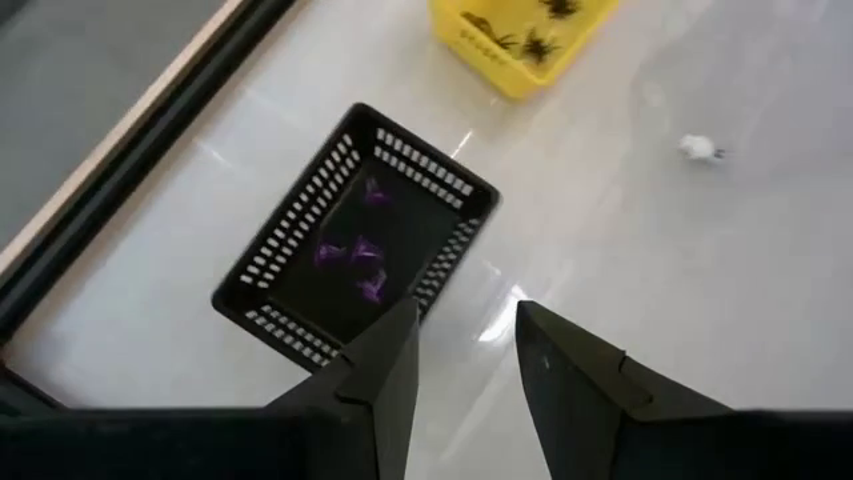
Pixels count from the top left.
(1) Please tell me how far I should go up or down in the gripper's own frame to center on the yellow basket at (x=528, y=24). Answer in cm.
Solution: I'd say 10.4 centimeters up.
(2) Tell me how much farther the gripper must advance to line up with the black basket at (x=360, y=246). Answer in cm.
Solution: 19.6 centimeters in the pointing direction.
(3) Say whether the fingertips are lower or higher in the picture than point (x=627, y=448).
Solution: The fingertips are higher in the picture.
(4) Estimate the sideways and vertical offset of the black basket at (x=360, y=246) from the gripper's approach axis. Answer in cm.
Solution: Move the gripper 6.1 centimeters left and 5.2 centimeters down.
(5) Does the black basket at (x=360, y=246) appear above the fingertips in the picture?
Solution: Yes.
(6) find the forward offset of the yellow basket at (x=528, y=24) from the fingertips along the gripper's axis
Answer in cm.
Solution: 29.3 centimeters along the approach axis.
